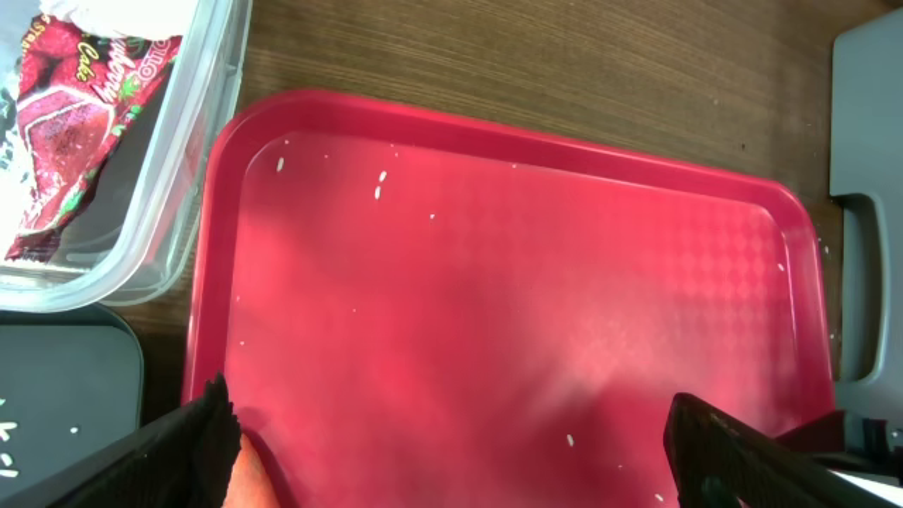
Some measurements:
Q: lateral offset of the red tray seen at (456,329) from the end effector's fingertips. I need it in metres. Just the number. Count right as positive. +0.003
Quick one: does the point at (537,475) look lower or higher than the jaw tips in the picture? lower
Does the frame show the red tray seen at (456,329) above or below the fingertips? above
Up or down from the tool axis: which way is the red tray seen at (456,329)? down
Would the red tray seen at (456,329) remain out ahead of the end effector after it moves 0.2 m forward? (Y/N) N
